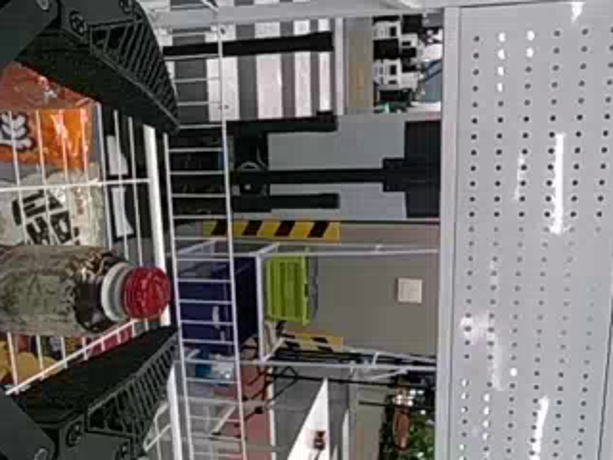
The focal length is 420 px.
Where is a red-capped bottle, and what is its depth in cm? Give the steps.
Pixel: (73, 292)
Opposite edges: (81, 246), (81, 336)
Apparent size = 336 - 246 = 90 px
Real size ≈ 6.5 cm
Depth = focal length * real size / apparent size = 420 * 6.5 / 90 = 30.3 cm
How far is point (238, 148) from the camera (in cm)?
225.1
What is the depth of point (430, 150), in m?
1.377
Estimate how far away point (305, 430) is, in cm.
155.7
